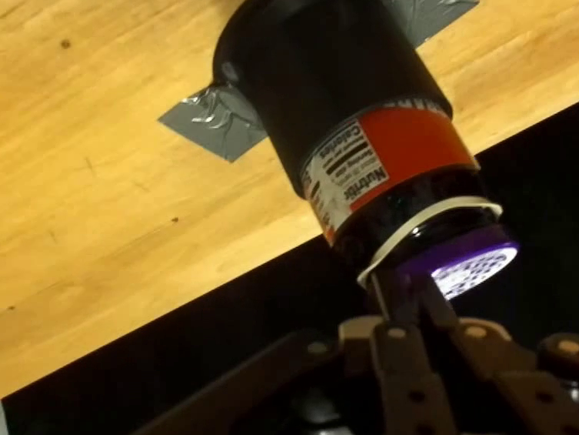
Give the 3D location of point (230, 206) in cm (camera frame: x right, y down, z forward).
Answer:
(-4.3, -0.8, 40.8)

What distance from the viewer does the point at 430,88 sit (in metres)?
0.246

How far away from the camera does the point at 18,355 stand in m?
0.501

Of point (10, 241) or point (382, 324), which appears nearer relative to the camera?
point (382, 324)

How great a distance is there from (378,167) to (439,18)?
134mm

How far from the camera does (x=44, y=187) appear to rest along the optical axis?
11.80 inches

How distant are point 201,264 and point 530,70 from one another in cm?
30.0

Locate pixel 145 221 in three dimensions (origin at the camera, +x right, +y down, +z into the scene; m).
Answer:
(-0.095, 0.003, 0.375)

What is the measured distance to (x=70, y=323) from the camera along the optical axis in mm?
481

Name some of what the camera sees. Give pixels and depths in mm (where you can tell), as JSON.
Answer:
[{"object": "pale band", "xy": [451, 203]}, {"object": "cup", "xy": [405, 189], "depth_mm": 216}, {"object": "black stand", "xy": [332, 51], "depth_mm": 237}, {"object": "orange label", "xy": [420, 135], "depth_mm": 227}, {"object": "wooden table", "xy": [41, 105], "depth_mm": 248}, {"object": "purple lid", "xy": [473, 269]}]

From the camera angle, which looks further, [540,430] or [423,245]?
[423,245]

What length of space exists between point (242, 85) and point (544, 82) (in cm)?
28.1

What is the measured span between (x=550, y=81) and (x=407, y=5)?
0.208 metres

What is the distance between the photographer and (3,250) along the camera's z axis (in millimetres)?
339

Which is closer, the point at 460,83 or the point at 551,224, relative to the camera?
the point at 460,83

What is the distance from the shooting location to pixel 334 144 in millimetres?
229

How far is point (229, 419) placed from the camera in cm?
9.7

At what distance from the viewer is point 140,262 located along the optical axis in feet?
1.413
